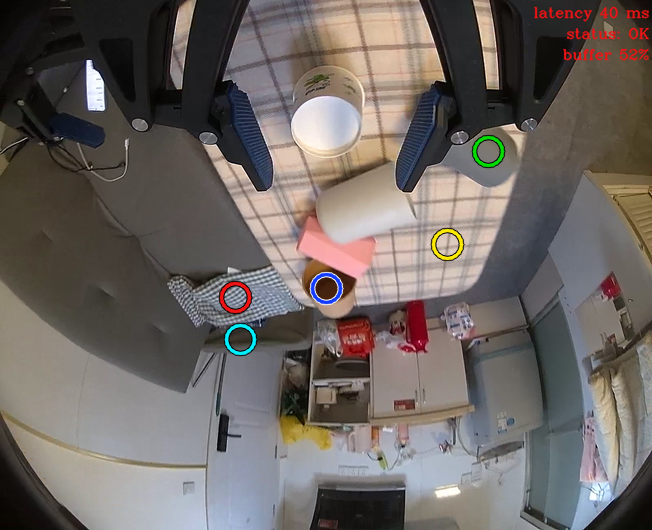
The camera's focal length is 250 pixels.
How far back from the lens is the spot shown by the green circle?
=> 18.9 centimeters
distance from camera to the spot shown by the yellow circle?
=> 39.3 centimeters
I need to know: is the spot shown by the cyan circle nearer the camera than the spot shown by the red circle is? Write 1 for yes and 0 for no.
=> 0
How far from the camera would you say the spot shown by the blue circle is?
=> 46.6 centimeters
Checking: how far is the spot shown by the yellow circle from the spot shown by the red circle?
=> 78.1 centimeters
